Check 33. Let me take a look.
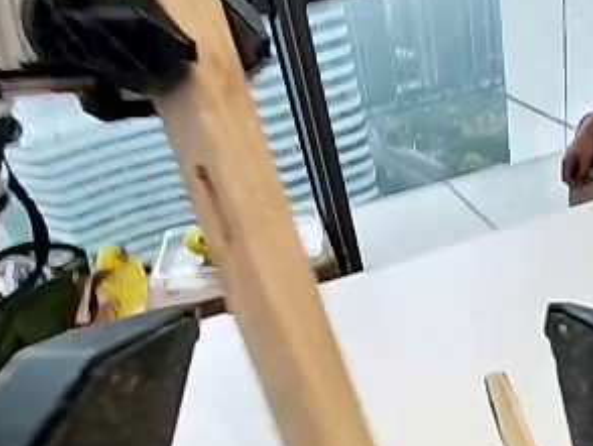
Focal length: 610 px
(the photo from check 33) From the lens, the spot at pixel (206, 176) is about 20.8 cm away.
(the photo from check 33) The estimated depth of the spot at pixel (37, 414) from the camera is 6.6 cm.
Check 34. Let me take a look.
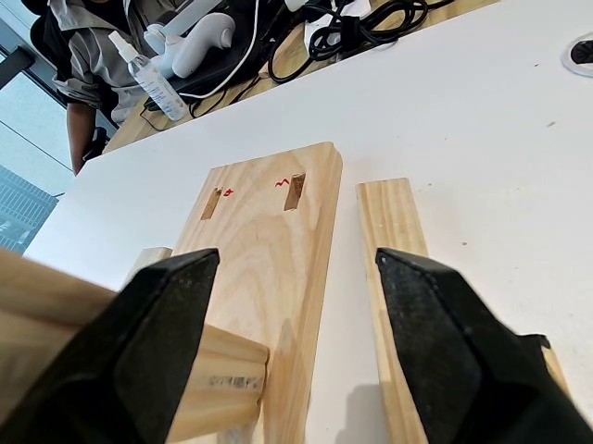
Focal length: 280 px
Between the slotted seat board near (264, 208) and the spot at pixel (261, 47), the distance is 36.9 cm.
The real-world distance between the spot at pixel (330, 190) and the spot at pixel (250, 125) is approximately 20.3 cm.
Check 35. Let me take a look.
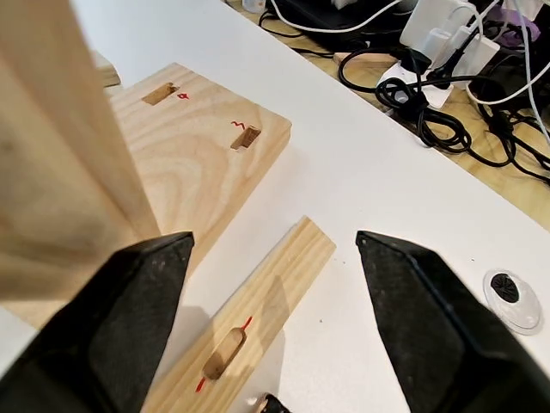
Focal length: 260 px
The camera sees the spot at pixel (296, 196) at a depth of 23.7 cm.
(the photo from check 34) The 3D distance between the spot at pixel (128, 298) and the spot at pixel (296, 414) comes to 11.9 cm.
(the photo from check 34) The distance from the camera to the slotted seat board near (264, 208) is 20.9 cm.
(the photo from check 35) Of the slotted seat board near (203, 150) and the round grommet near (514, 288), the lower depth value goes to the slotted seat board.
